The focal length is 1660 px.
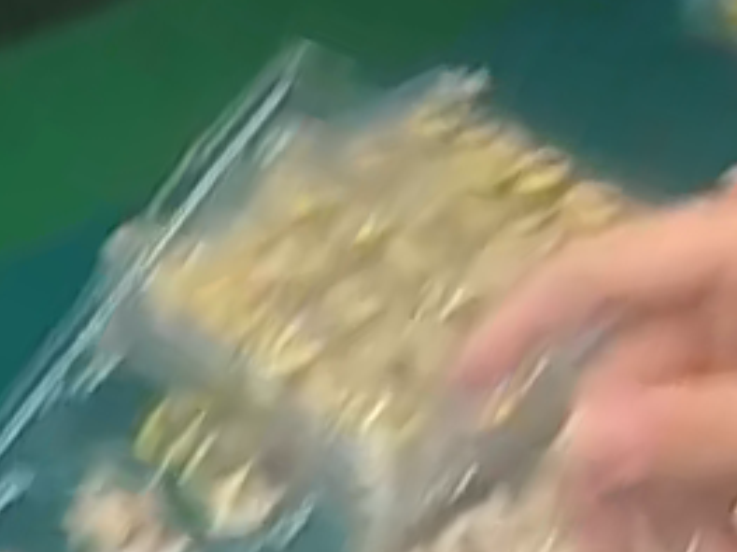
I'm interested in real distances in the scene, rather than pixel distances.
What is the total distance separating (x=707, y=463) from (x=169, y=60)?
0.427 m

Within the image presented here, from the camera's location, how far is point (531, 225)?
0.595 metres

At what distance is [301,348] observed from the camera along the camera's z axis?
55.0 centimetres

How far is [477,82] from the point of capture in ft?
2.293

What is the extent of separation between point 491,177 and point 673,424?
0.247m

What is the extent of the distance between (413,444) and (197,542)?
0.248ft

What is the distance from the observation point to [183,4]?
751mm

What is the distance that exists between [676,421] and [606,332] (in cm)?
3.1

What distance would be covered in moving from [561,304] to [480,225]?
20.4 cm

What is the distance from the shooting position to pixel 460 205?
1.957 ft

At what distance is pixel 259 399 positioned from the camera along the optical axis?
0.543 meters

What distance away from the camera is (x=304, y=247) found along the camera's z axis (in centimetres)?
58.5

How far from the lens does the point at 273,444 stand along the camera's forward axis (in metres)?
0.541

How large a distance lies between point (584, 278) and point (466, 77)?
1.020ft

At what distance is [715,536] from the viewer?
38.4 cm

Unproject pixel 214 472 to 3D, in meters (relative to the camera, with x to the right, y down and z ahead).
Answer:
(-0.050, 0.064, 0.543)

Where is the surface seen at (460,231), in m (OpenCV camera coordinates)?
(0.033, -0.016, 0.593)

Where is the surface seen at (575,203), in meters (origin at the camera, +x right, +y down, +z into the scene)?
(0.075, -0.026, 0.601)
